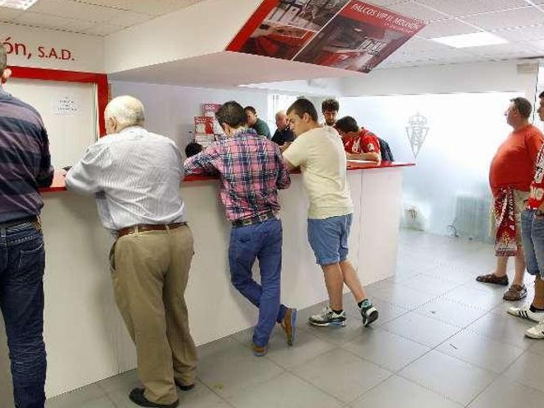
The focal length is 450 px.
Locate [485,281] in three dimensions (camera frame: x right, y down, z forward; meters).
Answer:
(1.99, 0.72, 4.03)

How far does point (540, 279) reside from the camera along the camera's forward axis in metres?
3.10

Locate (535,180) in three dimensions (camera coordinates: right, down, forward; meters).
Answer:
(1.76, -0.16, 2.88)

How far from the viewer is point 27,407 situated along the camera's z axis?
1911 mm

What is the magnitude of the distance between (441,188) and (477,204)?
0.58m

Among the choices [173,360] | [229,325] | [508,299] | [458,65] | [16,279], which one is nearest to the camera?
[16,279]

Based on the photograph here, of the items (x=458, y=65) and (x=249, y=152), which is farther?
(x=458, y=65)

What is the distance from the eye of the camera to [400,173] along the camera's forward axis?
13.7ft

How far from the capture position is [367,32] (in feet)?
13.2

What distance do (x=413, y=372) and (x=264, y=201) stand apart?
129 cm

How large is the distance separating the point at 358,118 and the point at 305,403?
18.7 feet

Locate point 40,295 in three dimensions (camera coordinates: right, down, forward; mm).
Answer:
(-947, 376, 1901)

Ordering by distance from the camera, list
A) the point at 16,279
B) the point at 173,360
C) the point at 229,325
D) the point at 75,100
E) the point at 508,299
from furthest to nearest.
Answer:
the point at 75,100
the point at 508,299
the point at 229,325
the point at 173,360
the point at 16,279

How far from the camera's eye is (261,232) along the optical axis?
8.31 feet

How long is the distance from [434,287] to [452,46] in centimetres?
322

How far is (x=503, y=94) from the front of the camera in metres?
5.58

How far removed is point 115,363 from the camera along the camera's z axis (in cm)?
250

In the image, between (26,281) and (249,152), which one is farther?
(249,152)

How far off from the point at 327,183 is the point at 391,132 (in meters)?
4.40

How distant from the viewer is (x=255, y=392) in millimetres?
2323

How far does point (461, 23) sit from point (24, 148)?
406cm

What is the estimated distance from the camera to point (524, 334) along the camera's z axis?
9.68 feet

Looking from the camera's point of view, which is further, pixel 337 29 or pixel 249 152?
pixel 337 29
